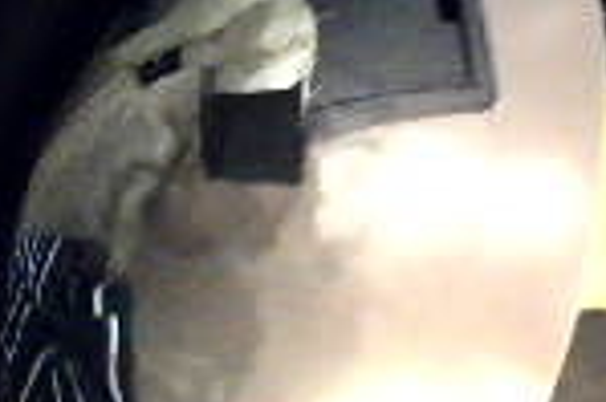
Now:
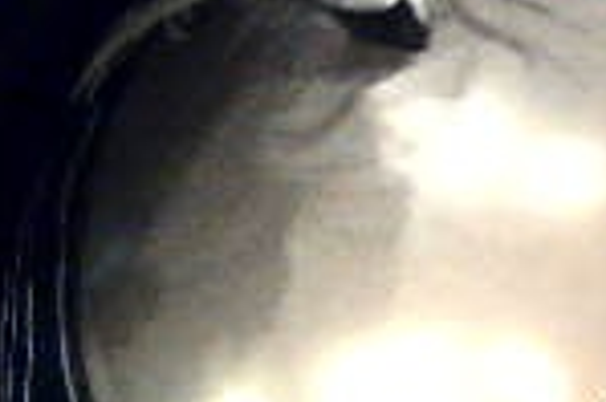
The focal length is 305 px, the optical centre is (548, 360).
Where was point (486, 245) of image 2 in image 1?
[397, 374]
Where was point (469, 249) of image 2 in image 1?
[387, 379]
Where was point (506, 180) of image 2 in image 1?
[400, 334]
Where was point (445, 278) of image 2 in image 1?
[377, 398]
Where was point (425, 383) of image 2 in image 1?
out of view
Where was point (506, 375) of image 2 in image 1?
out of view
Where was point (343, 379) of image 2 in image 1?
out of view
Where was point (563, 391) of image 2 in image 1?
out of view
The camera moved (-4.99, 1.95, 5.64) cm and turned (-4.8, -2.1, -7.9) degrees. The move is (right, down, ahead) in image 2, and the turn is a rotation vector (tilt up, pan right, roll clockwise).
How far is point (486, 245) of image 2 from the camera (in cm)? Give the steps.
Match in image 1: (397, 374)
Lens distortion: too large to triangulate
Depth by eye ≈ 8.7 cm
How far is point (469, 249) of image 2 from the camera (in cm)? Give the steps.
Match in image 1: (387, 379)
Lens distortion: too large to triangulate
Depth by eye ≈ 8.5 cm
